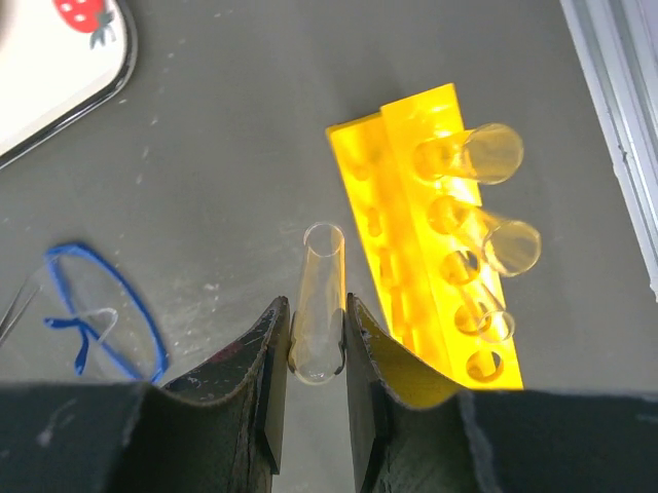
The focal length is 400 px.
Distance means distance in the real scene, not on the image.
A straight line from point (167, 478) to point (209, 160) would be 305 millimetres long.
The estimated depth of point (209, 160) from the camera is 320 millimetres.
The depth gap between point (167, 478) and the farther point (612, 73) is 243 millimetres.
